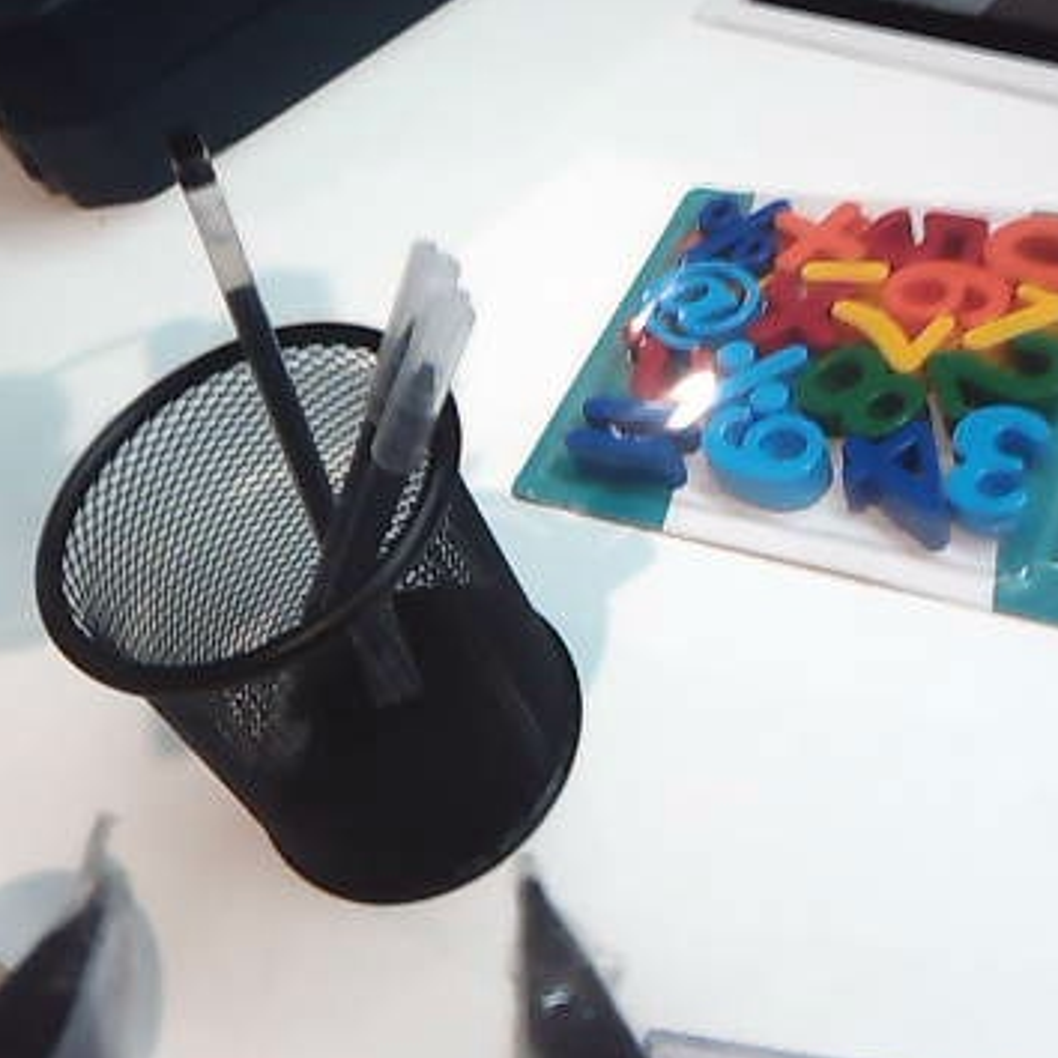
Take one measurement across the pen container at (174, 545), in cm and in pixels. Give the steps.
True size ≈ 12.8 cm
Opposite edges: (128, 409), (550, 803)
Size in pixels = √((550 - 128)² + (803 - 409)²) = 577 px
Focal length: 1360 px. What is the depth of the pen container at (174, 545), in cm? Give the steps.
Distance from the camera = focal length · true size / size in pixels = 1360 · 12.8 / 577 = 30.2 cm
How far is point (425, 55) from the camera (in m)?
0.56
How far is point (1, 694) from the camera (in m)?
0.39
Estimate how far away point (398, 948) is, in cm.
29.6
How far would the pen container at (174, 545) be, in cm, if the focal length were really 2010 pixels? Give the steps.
Distance from the camera = focal length · true size / size in pixels = 2010 · 12.8 / 577 = 44.6 cm
